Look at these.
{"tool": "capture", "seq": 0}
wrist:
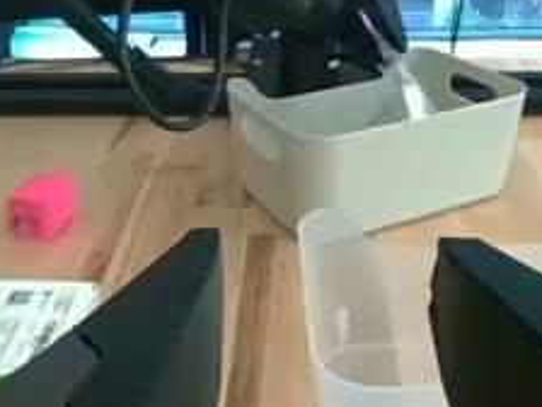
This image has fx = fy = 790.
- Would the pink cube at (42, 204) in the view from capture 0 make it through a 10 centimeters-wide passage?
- yep
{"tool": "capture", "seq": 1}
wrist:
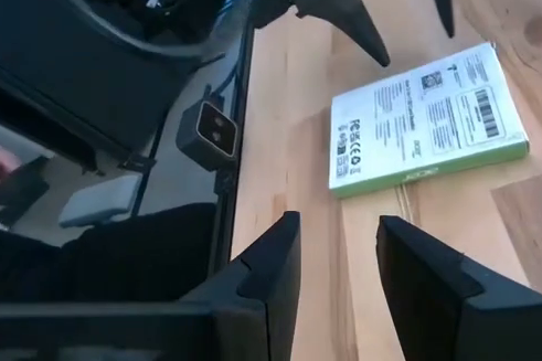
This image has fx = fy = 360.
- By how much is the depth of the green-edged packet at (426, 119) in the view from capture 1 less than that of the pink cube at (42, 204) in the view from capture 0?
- 30.8 centimeters
